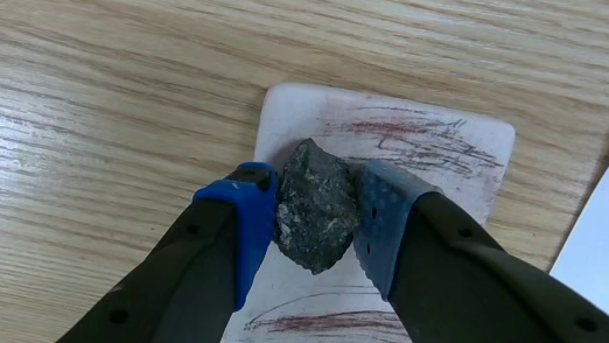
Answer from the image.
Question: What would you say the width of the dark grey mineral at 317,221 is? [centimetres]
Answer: 2.4

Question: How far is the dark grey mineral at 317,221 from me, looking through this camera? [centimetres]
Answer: 12.7

